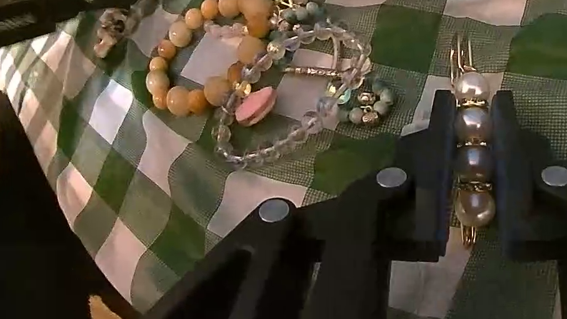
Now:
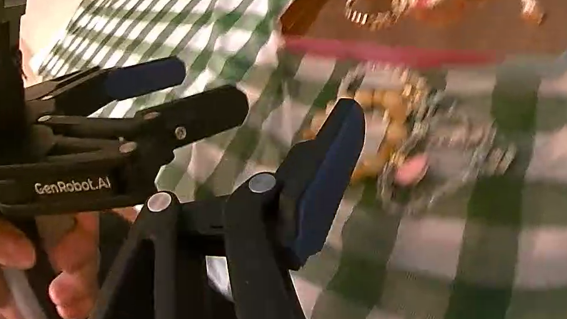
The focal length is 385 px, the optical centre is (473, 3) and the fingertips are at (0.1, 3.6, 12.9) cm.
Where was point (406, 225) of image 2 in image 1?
[236, 180]
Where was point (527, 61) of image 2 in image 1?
out of view
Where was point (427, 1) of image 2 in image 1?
out of view
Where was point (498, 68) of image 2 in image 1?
out of view
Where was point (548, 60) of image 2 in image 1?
out of view
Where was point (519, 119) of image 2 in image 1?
[415, 48]
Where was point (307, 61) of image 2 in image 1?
out of view
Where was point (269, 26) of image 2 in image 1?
out of view
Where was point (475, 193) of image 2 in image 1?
[330, 147]
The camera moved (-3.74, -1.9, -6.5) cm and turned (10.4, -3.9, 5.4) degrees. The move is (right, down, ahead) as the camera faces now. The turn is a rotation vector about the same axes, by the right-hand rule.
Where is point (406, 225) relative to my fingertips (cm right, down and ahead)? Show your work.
Same point in image 1: (236, 180)
Lens distortion: too large to triangulate
Depth by eye: about 16.5 cm
Right of the camera: about -3.3 cm
Down from the camera: about 11.0 cm
From the fingertips = (right, down, depth) - fingertips = (-3.3, 11.0, 16.5) - (0.1, 3.6, 12.9) = (-3.4, 7.4, 3.6) cm
Would closing now pinch that exact spot? no
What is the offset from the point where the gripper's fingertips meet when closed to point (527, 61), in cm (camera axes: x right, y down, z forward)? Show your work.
Same point in image 1: out of view, so can't triangulate
Depth by eye: about 21.4 cm
Right of the camera = (x - centre x) * depth / focal length = (527 - 473) * 21.4 / 385 = 3.0 cm
Down from the camera = (y - centre y) * depth / focal length = (61 - 3) * 21.4 / 385 = 3.2 cm
From the fingertips = (right, down, depth) - fingertips = (3.0, 3.2, 21.4) - (0.1, 3.6, 12.9) = (2.9, -0.4, 8.5) cm
Would closing now pinch that exact spot? no
